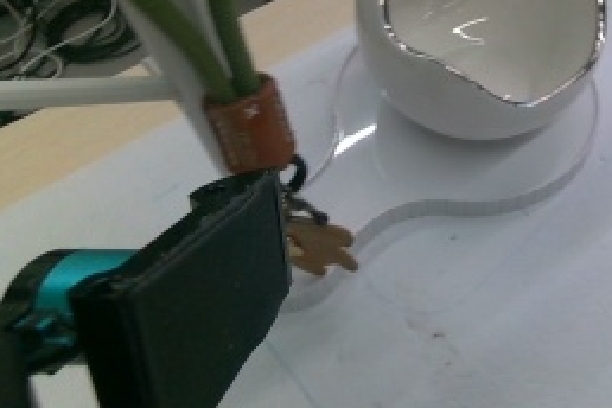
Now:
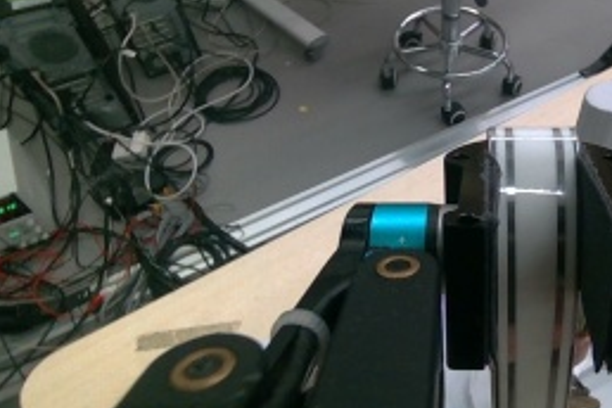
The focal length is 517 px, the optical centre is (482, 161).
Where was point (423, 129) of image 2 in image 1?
hidden
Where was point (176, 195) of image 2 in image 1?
hidden
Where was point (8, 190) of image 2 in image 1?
out of view
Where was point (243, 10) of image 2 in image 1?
out of view
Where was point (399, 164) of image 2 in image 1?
hidden
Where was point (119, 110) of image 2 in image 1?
out of view
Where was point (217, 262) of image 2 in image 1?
hidden
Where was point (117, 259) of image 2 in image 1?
out of view
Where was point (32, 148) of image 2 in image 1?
out of view
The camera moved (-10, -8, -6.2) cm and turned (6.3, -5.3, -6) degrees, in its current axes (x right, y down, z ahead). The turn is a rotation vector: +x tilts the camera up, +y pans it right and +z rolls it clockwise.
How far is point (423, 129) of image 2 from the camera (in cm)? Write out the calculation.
Same point in image 1: hidden, so can't triangulate
Estimated depth ≈ 137.6 cm
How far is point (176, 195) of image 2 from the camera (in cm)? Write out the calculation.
Same point in image 1: hidden, so can't triangulate
Estimated depth ≈ 115.1 cm
